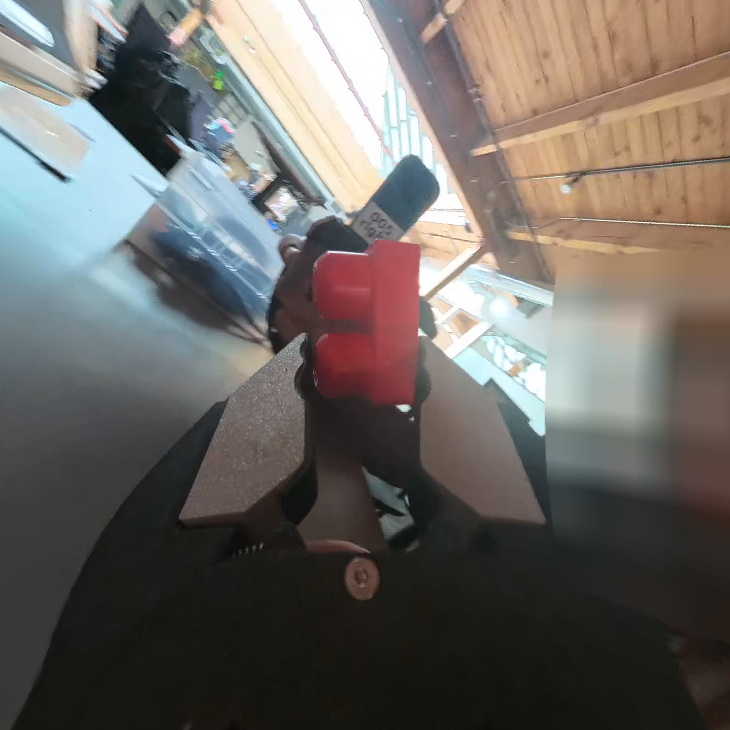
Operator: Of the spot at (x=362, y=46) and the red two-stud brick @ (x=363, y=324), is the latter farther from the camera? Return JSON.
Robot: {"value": false}
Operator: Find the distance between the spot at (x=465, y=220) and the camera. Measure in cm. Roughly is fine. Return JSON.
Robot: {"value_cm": 488}
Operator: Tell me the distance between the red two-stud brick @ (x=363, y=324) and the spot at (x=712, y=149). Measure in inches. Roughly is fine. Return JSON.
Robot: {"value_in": 136}
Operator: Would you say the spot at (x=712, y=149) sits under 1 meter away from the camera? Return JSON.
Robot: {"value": false}
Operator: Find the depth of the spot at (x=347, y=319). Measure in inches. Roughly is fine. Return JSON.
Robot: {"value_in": 5}
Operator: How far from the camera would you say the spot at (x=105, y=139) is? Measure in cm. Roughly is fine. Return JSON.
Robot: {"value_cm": 48}
